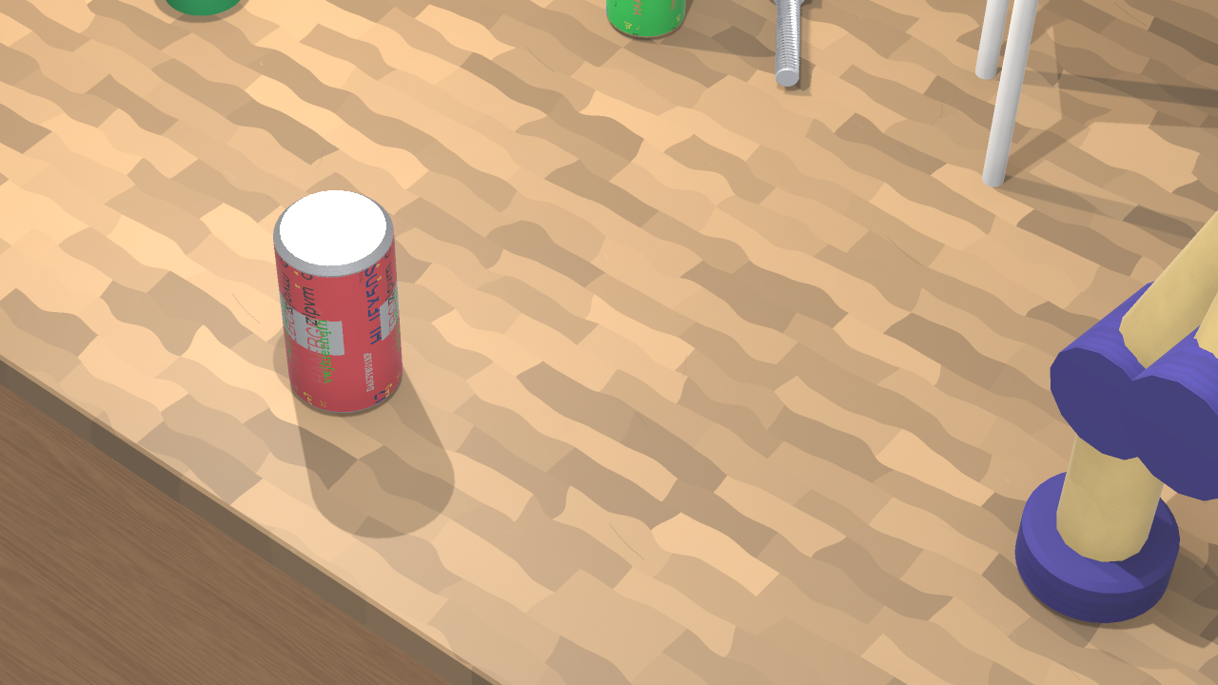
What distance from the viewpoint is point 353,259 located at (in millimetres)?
1338

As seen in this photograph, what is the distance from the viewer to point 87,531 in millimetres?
2333

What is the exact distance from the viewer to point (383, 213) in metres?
1.363

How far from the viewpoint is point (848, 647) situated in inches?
52.05

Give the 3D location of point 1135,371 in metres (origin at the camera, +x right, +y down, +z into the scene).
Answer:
(0.256, 0.014, 1.200)

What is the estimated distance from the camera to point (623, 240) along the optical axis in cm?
152.3

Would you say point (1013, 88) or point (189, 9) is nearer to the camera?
point (1013, 88)

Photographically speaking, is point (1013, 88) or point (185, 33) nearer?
point (1013, 88)

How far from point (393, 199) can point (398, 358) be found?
0.514 feet

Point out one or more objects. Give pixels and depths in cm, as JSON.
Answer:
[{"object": "can", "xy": [339, 300], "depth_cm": 134.9}]

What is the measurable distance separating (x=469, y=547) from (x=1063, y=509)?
1.060ft

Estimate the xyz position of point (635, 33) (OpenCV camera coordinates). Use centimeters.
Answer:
(1.7, -20.5, 164.3)

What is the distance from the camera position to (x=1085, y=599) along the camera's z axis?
1.318 m

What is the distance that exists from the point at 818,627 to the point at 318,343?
31.8 cm

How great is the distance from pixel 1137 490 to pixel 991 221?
0.307m

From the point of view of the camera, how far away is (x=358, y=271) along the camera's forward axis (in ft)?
4.389

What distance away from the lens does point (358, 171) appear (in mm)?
1559

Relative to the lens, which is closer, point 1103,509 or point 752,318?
point 1103,509
